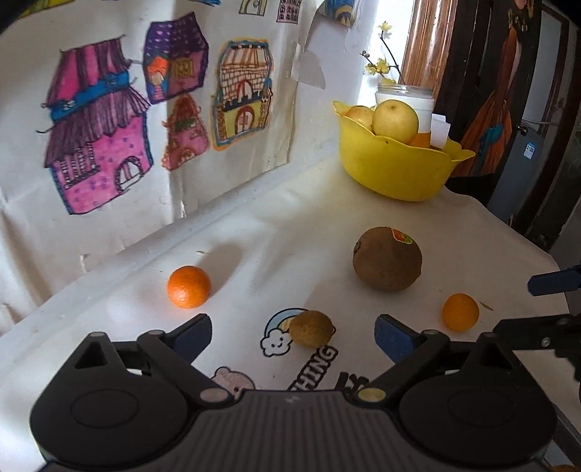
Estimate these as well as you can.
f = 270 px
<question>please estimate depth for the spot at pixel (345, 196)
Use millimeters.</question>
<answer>About 347mm.</answer>
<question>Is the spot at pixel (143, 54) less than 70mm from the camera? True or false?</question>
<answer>False.</answer>
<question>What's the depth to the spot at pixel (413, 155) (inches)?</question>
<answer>About 10.8in.</answer>
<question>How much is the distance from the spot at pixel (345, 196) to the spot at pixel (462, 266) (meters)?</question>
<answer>About 0.176m.</answer>
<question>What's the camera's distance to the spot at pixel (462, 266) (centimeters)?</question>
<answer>About 27.4cm.</answer>
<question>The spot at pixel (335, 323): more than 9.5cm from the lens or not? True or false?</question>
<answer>True.</answer>
